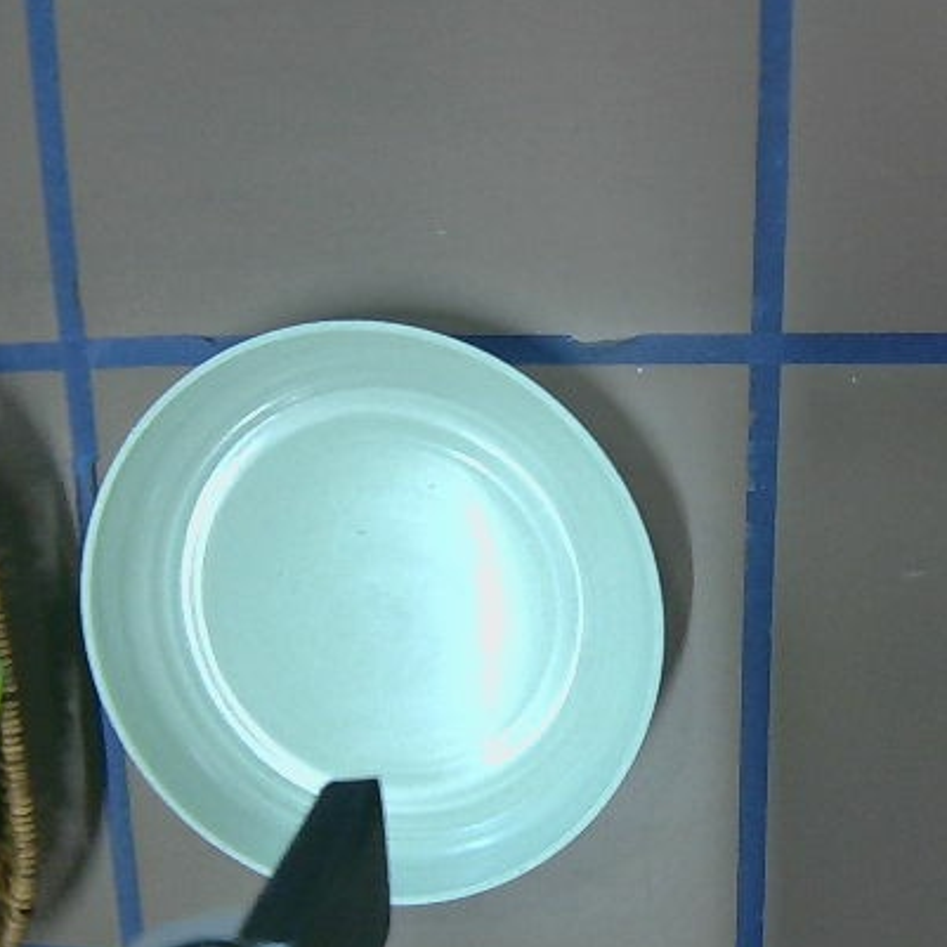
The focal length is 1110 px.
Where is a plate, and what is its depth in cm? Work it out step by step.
Pixel: (367, 563)
Edges: (88, 544), (659, 672)
Apparent span = √((659 - 88)² + (672 - 544)²) = 585 px
Real span ≈ 19.3 cm
Distance = focal length × real span / apparent span = 1110 × 19.3 / 585 = 36.6 cm
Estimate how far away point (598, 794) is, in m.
0.366
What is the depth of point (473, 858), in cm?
38.0
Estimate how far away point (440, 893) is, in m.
0.376
